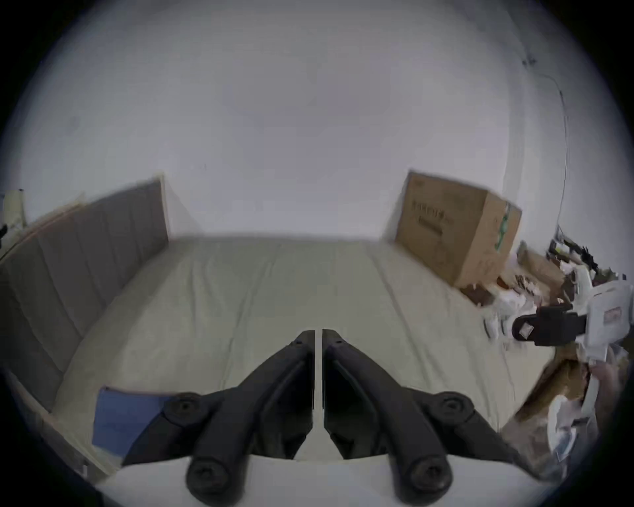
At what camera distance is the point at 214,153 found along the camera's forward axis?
0.804m

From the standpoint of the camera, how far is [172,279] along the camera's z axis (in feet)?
2.417

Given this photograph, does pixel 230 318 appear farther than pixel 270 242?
No

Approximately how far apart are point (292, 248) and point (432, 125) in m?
1.311

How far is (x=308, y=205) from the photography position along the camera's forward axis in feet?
3.476

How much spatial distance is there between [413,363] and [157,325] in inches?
34.47

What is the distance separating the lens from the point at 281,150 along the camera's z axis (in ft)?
2.911

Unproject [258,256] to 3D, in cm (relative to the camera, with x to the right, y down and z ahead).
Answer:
(-33.8, 1.1, 104.4)

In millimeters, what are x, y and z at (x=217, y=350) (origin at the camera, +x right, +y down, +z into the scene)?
(-299, 287, 462)

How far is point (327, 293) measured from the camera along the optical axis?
792 millimetres

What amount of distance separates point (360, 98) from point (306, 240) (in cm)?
93.6

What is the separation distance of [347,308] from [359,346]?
18.9 cm

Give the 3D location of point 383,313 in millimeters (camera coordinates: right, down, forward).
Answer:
(263, 234, 697)

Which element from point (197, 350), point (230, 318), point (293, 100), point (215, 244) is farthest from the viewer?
point (215, 244)

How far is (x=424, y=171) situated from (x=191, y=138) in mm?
1474

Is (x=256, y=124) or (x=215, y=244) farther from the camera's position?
(x=215, y=244)

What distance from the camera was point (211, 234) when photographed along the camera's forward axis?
99.2 centimetres

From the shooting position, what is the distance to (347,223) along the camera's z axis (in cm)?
116.6

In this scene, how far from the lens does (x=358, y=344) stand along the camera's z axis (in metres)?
0.549

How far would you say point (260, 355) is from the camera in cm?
47.7

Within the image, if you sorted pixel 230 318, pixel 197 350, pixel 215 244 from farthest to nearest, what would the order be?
pixel 215 244, pixel 230 318, pixel 197 350

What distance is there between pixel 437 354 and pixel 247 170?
1180mm

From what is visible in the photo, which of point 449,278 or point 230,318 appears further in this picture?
point 449,278
